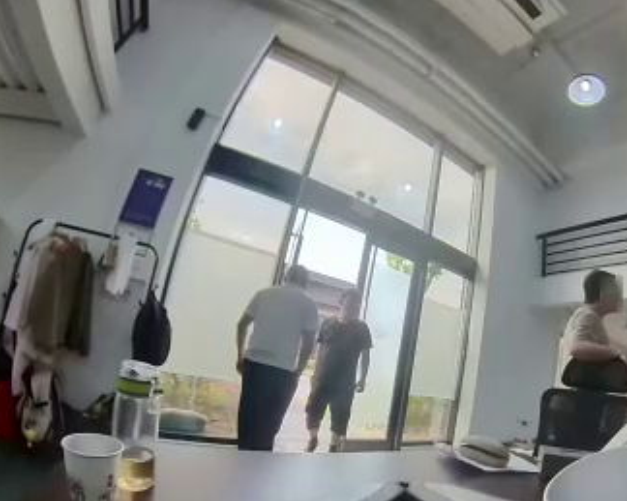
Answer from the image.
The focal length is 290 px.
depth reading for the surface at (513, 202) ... 12.4 feet.
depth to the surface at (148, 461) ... 1.1 feet.
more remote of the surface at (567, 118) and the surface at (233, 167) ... The surface at (567, 118).
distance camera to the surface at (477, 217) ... 12.4 feet.
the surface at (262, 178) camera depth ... 9.7 feet.
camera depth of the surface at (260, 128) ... 10.2 feet.
